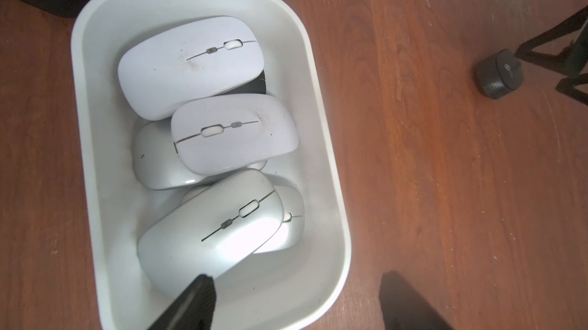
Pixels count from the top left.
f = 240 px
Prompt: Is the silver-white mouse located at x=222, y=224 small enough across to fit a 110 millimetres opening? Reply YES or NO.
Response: YES

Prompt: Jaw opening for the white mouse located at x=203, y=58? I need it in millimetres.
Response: Approximately 55 millimetres.

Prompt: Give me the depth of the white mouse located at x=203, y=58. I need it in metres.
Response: The white mouse located at x=203, y=58 sits about 0.182 metres away.

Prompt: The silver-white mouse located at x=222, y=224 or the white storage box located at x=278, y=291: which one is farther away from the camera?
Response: The white storage box is further away.

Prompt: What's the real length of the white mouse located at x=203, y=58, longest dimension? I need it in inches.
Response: Somewhere around 4.3 inches.

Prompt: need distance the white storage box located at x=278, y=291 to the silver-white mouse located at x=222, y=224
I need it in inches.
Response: Roughly 3.1 inches in a straight line.

